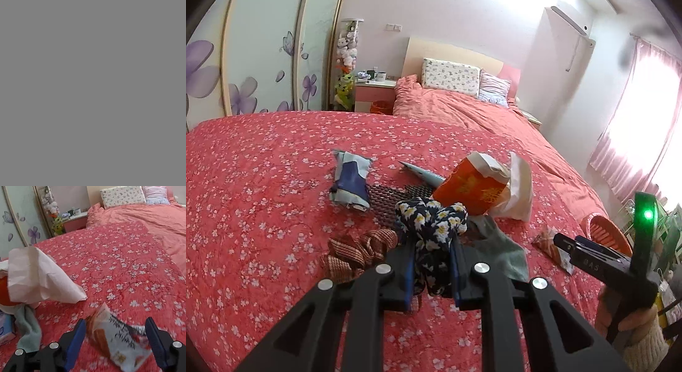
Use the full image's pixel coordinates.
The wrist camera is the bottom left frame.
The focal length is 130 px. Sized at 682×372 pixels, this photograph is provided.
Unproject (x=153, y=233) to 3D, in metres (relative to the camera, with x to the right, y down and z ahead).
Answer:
(0.438, -0.350, 0.822)

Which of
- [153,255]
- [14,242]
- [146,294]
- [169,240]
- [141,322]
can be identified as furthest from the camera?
[14,242]

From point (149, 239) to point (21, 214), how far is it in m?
1.78

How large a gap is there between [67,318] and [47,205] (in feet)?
6.98

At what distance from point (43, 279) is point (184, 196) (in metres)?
2.79

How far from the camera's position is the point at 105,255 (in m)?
0.26

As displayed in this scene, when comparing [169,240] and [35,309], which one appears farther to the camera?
[169,240]

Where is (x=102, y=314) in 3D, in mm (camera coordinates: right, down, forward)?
(10, 40, 138)

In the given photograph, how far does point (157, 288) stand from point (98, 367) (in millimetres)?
133

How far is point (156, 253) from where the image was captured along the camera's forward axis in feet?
0.74

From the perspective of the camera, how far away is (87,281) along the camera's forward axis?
0.21 metres

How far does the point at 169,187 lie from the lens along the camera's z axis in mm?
1463

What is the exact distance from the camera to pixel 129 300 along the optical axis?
163mm

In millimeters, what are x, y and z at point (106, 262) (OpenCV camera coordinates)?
(25, -31, 239)

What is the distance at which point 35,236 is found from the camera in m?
1.72

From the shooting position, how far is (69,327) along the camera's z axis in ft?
0.52

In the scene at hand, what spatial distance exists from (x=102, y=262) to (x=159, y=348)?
0.19 m

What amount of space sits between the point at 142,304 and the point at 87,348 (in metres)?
0.09

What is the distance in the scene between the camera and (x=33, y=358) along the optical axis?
0.216ft

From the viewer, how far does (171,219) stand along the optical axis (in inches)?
40.13

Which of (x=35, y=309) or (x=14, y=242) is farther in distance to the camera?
(x=14, y=242)

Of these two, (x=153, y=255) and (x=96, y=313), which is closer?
(x=96, y=313)

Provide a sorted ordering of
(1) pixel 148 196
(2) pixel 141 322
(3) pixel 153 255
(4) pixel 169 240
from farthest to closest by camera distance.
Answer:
(1) pixel 148 196
(4) pixel 169 240
(3) pixel 153 255
(2) pixel 141 322
